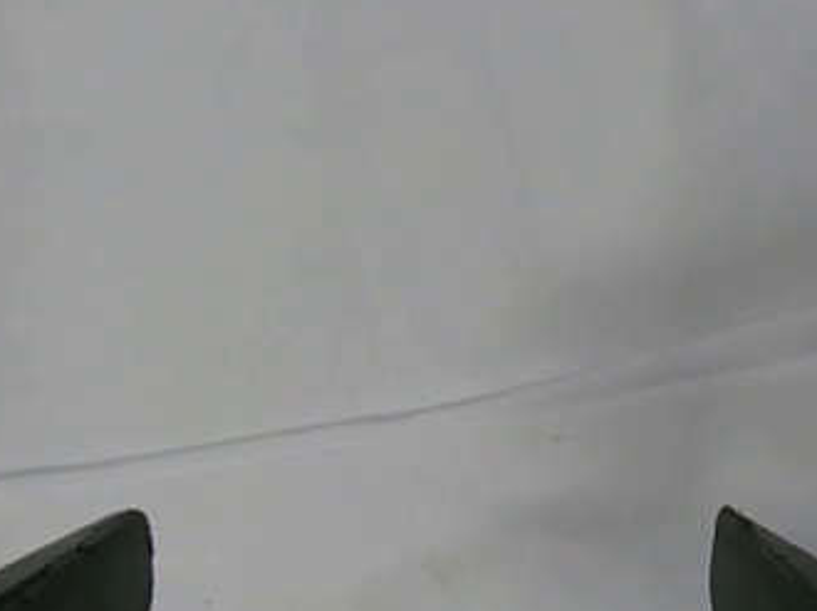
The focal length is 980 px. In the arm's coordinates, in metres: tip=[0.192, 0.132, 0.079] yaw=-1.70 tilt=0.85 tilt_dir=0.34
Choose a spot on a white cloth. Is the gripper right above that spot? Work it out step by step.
White cloth: pixel (139, 139)
Going straight down, the gripper lands at: (593, 464)
Gap right in the picture ≈ -0.127 m
Gap up in the picture ≈ 0.078 m
Picture right, in the arm's axes = (cos(yaw), sin(yaw)) = (cos(-1.70), sin(-1.70)) = (-0.129, -0.992)
Picture up, in the arm's axes = (-sin(yaw), cos(yaw)) = (0.992, -0.129)
Move = gap right * picture right + gap up * picture up = -0.127 * (-0.129, -0.992) + 0.078 * (0.992, -0.129) = (0.094, 0.116) m
Target = tip + move = (0.192, 0.132) + (0.094, 0.116) = (0.286, 0.248) m
Length of the move = sqrt(0.094^2 + 0.116^2) = 0.149 m
Lined up (within 0.02 m)? 0.149 >= 0.02, so no
